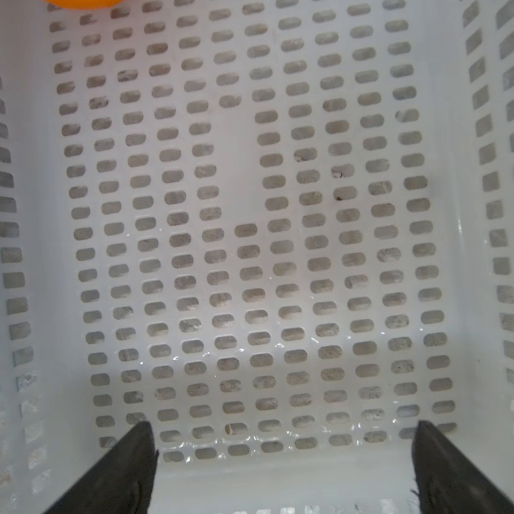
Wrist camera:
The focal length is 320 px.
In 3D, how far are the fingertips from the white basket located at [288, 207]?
The distance separating the white basket from the fingertips is 8.8 cm.
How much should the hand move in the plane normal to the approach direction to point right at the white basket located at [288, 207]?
To line the gripper up with the white basket located at [288, 207] in its own frame, it should move 0.3 cm to the right and 4.0 cm up.
